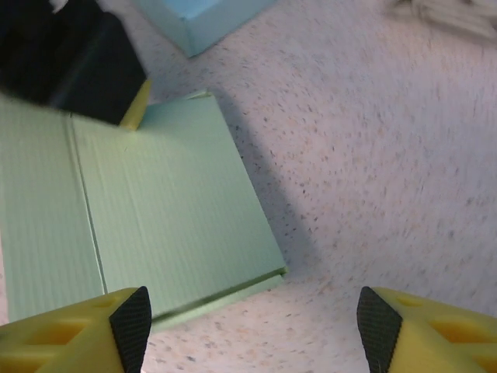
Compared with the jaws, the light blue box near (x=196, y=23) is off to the left.
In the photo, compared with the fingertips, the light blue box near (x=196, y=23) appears higher.
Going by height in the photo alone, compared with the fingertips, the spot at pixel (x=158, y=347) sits lower.
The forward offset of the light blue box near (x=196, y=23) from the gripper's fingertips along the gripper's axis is 24 centimeters.
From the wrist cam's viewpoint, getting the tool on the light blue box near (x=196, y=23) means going up.
